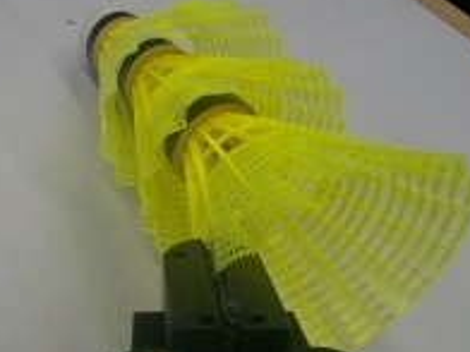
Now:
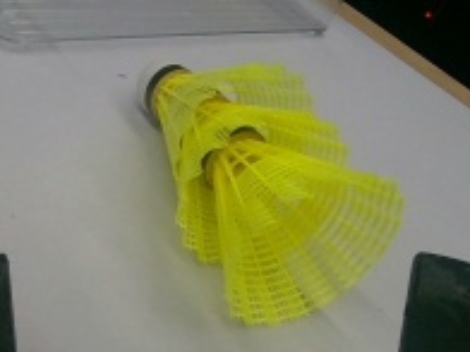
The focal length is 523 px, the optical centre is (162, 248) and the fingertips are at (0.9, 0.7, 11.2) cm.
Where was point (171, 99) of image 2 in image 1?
[110, 56]
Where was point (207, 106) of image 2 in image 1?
[156, 64]
